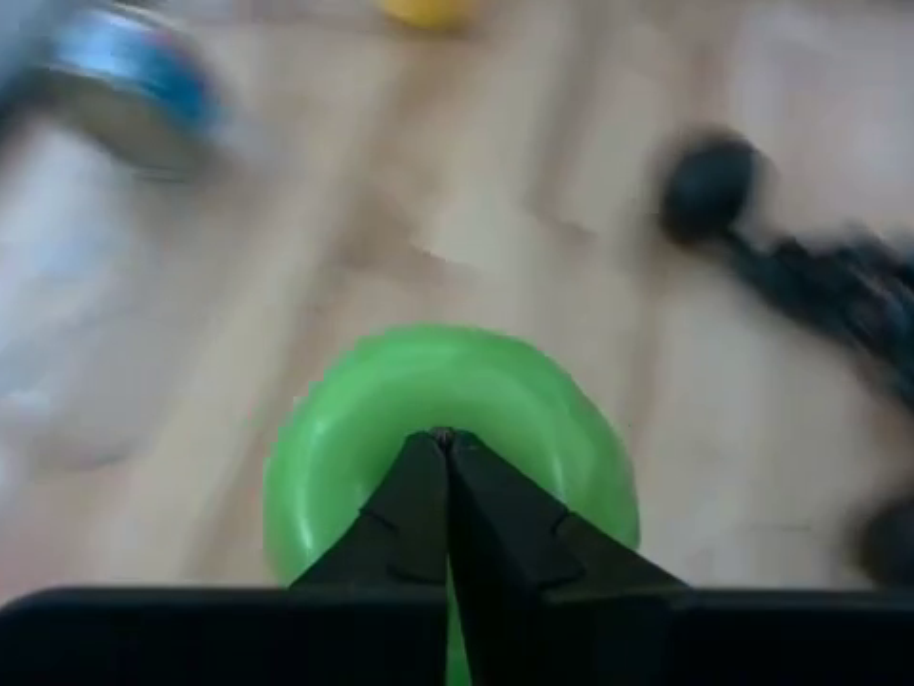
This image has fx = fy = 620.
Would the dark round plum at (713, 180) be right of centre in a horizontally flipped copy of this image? no
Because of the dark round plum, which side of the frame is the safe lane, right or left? left
